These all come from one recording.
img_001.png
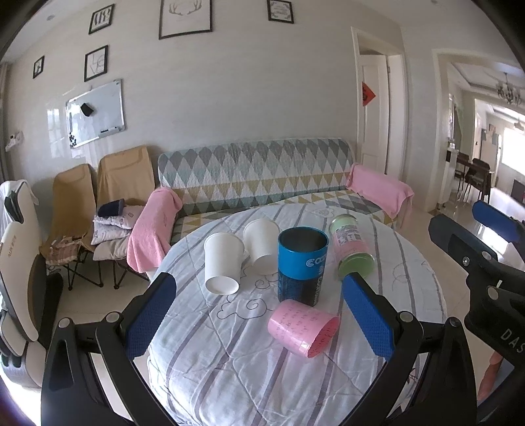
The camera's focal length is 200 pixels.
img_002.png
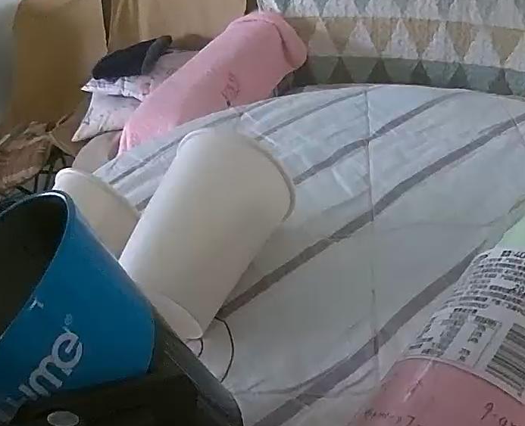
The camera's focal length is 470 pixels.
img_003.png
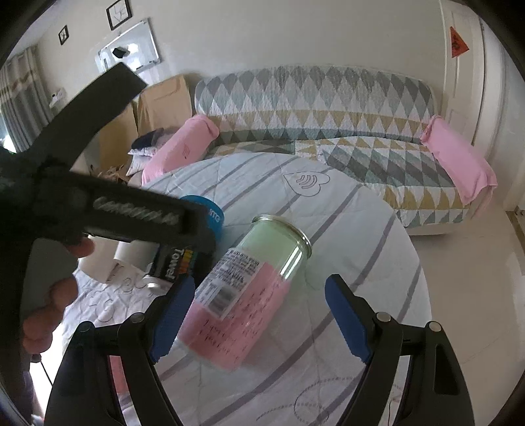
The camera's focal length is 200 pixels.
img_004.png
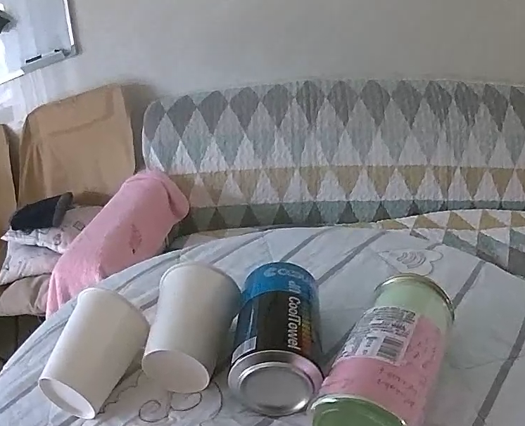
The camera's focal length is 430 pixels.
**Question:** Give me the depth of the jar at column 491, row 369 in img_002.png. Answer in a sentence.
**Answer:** The jar at column 491, row 369 in img_002.png lies at roughly 107 millimeters from the camera.

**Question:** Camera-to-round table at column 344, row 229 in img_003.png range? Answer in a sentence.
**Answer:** Relative to the camera, the round table at column 344, row 229 in img_003.png sits at a depth of 224 millimeters.

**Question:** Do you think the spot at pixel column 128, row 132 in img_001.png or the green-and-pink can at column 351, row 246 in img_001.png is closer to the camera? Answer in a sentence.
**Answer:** Between the spot at pixel column 128, row 132 in img_001.png and the green-and-pink can at column 351, row 246 in img_001.png, the one closer to the camera is the green-and-pink can at column 351, row 246 in img_001.png.

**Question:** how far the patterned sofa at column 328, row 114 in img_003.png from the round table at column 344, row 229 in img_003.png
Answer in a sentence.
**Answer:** The patterned sofa at column 328, row 114 in img_003.png and the round table at column 344, row 229 in img_003.png are 1041 millimeters apart.

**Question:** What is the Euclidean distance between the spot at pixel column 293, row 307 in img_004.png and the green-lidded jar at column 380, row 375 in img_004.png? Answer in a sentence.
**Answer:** The vector from the spot at pixel column 293, row 307 in img_004.png to the green-lidded jar at column 380, row 375 in img_004.png has a length of 94 millimeters.

